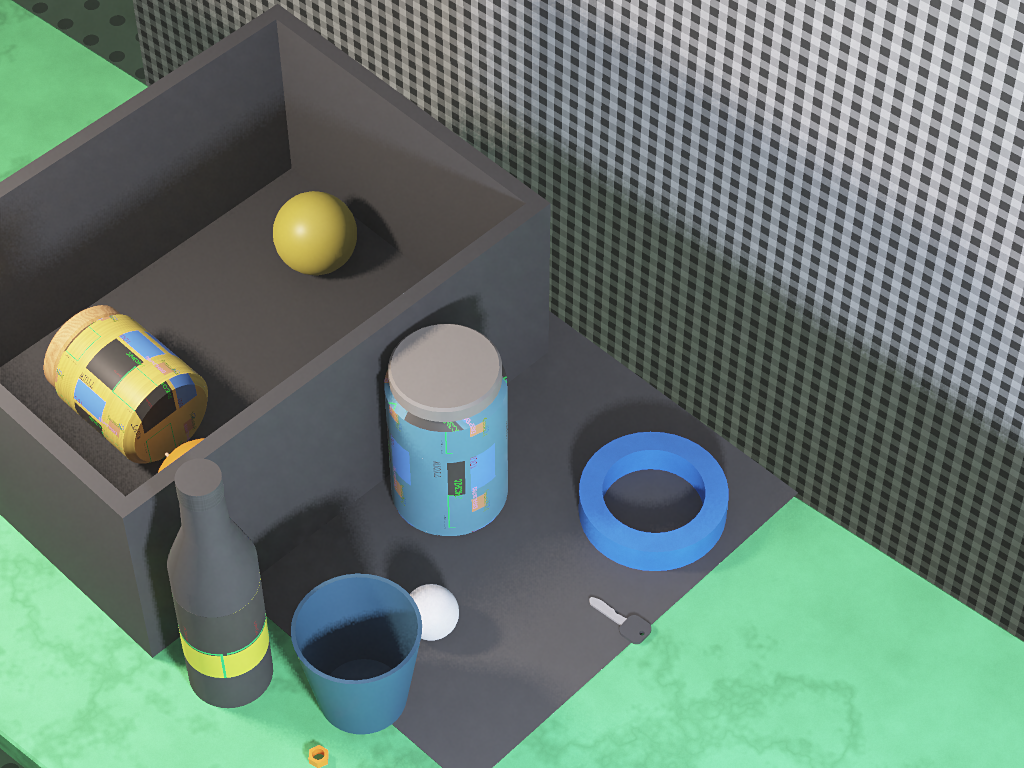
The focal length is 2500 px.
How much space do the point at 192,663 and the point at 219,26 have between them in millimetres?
1090

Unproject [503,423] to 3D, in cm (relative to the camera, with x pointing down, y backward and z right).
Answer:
(2.8, -177.6, -0.6)

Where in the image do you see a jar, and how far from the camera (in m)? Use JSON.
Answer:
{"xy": [125, 383], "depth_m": 1.829}

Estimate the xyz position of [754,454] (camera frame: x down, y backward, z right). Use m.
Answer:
(0.070, -2.473, 0.240)

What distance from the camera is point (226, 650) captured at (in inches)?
66.67

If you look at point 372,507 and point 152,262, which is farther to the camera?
point 152,262

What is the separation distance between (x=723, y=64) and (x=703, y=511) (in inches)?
18.66

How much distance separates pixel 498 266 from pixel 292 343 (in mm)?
219

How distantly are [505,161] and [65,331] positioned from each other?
68.7cm

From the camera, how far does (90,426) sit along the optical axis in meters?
1.903

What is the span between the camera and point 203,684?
173.4 cm

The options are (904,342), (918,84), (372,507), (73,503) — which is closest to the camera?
(73,503)

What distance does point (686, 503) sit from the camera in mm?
1860

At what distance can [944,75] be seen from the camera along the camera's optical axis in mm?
1953

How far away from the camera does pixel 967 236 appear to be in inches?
80.87

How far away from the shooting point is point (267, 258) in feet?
6.594

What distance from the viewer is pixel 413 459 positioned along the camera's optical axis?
1.773 m

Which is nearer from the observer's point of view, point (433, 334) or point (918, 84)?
point (433, 334)
